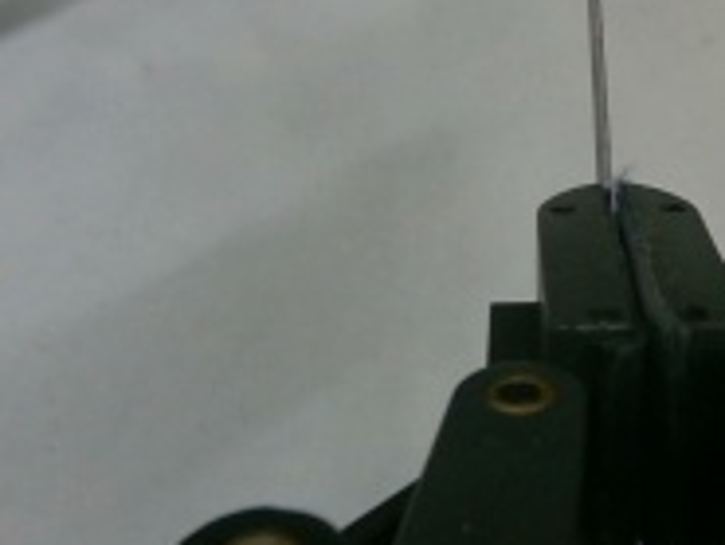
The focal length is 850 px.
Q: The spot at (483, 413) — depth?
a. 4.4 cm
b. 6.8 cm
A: b. 6.8 cm
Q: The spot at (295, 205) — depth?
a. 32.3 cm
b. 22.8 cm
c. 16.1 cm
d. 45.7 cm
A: c. 16.1 cm
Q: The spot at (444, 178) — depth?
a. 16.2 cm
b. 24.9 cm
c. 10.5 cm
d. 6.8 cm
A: a. 16.2 cm
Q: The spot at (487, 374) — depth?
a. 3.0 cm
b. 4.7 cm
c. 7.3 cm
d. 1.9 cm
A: c. 7.3 cm
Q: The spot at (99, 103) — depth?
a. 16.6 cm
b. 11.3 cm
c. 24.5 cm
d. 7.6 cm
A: a. 16.6 cm
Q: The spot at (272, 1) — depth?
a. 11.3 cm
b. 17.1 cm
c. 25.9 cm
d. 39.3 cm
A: b. 17.1 cm
